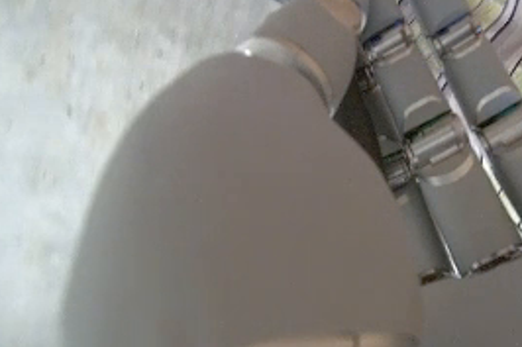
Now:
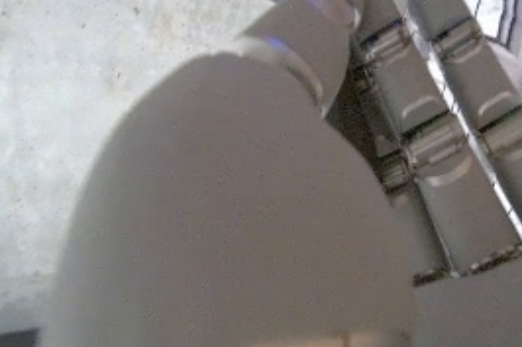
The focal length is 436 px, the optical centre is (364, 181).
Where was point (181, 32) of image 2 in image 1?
[116, 132]
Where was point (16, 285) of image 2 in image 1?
out of view
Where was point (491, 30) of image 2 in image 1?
hidden
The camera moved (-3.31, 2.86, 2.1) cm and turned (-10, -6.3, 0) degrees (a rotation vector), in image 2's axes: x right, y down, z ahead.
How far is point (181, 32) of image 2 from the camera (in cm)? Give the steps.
Match in image 1: (116, 132)
Lens distortion: small, but non-square pixels can throw off triangulation
Depth by eye ≈ 87.1 cm
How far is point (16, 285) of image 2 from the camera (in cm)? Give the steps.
Match in image 1: out of view, so can't triangulate
Depth by eye ≈ 105.7 cm
